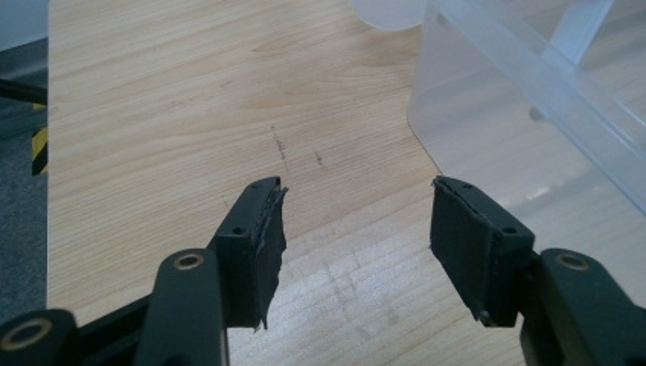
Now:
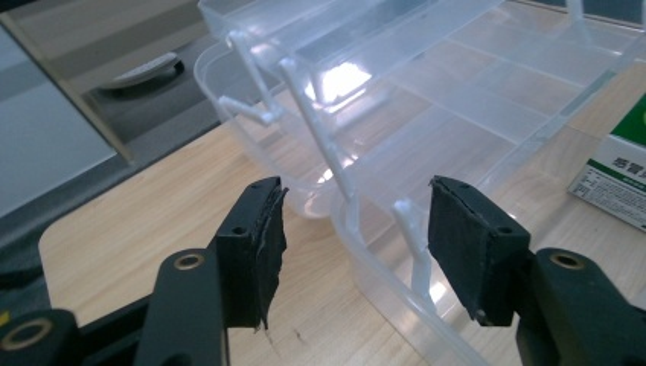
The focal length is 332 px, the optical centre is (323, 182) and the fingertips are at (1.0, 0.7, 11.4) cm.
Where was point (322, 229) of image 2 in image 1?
[382, 57]
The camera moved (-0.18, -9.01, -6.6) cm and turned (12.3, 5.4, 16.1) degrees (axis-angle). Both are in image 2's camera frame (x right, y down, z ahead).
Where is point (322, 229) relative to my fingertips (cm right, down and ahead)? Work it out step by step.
Match in image 1: (382, 57)
Lens distortion: small
Without the rotation = (382, 57) rotated by (-12.3, -5.4, -16.1) degrees = (323, 127)
Shift in y = 127 − 229 = -102 px
Pixels from centre = 127 − 182 = -55 px
Depth = (focal length × move down − pixels from centre × move ahead) ÷ shift = (332 × (-9.01) − (-55) × (-6.6)) ÷ (-102) = (-2991.32 − 363) ÷ (-102) = -3354.32 ÷ (-102) = 32.9 cm
Right of the camera = (x − centre x) × depth ÷ focal length = (322 − 323) × 32.9 ÷ 332 = -0.1 cm
Down from the camera = (y − centre y) × depth ÷ focal length = (229 − 182) × 32.9 ÷ 332 = 4.7 cm
Offset = (right, down, depth) − fingertips = (-0.1, 4.7, 32.9) − (1.0, 0.7, 11.4) = (-1.1, 4.0, 21.5) cm
Between the fingers? no
